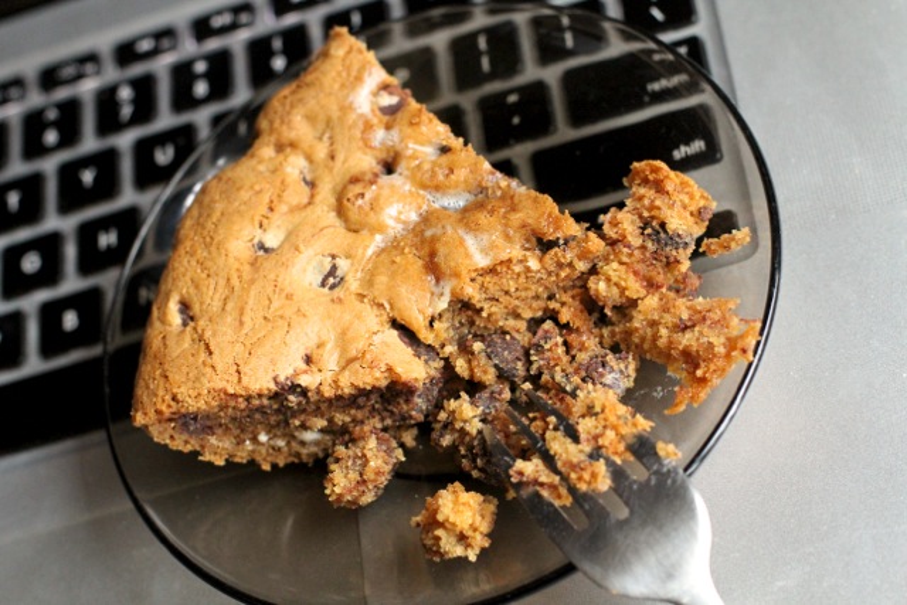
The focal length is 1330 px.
measured depth of the broken cookie piece at (457, 523) - 0.266m.
the black keyboard key at (625, 149) depth from viewpoint - 0.302m.
the spot at pixel (442, 36) vs the wedge of cookie at (410, 293) farther - The spot at pixel (442, 36).
the chocolate chip at (505, 354) distance from viewpoint - 0.285m.
the spot at pixel (16, 74) distance from viewpoint - 0.399m.
the black keyboard key at (625, 149)–the wedge of cookie at (410, 293) distance - 0.062m.
the chocolate chip at (505, 354) ↔ the spot at pixel (16, 74) distance - 0.199m.
